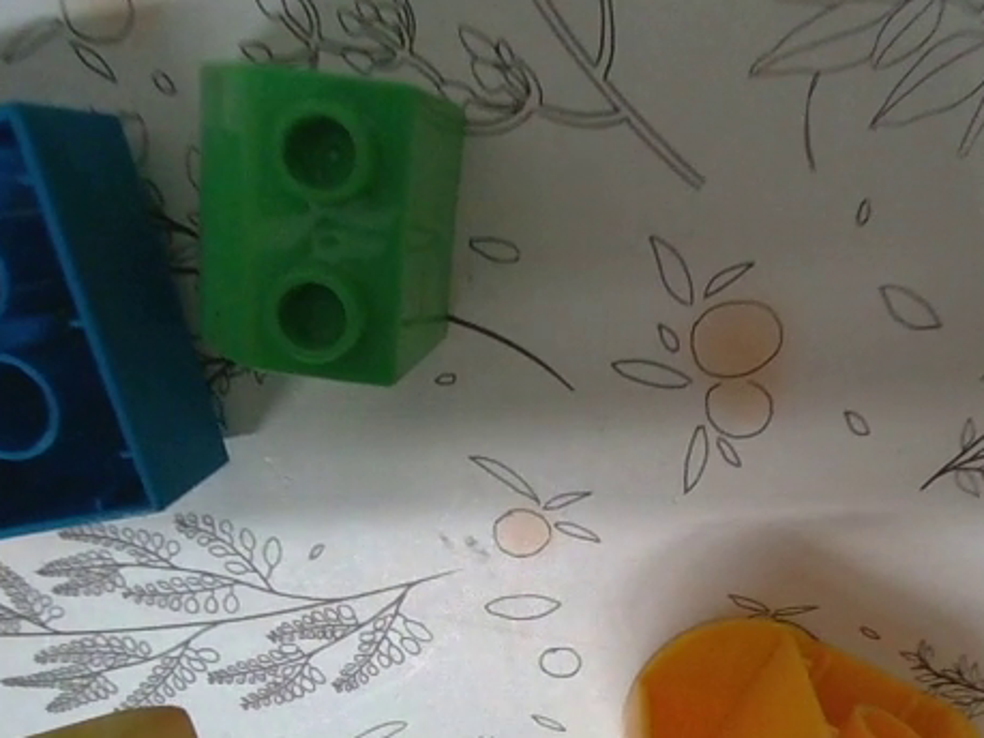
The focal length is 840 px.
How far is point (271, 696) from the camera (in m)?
0.13
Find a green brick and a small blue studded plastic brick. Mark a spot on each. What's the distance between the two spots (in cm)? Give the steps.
Green brick: pixel (329, 172), depth ≈ 8.4 cm
Small blue studded plastic brick: pixel (67, 415), depth ≈ 10.0 cm
Difference in the image plane ≈ 4.4 cm
Depth difference = 10.0 - 8.4 = 1.6 cm
Total distance = sqrt(difference in the image plane^2 + depth difference^2) = sqrt(4.4^2 + 1.6^2) = 4.7 cm
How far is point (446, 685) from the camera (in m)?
0.13
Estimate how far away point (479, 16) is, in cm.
10.6
